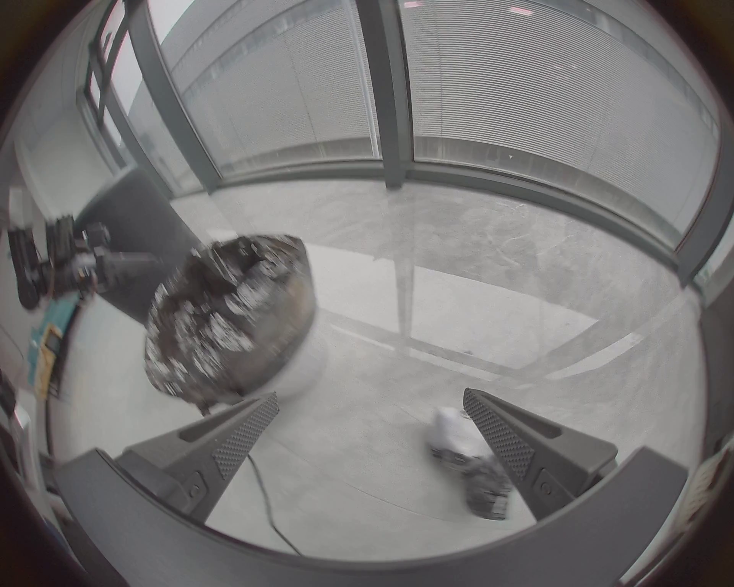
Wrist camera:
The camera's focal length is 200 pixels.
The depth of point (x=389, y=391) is 331 millimeters.
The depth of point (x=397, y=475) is 240 millimeters.
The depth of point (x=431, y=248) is 489 millimeters.
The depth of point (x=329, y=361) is 383 millimeters.
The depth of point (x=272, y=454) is 278 millimeters.
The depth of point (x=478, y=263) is 437 millimeters.
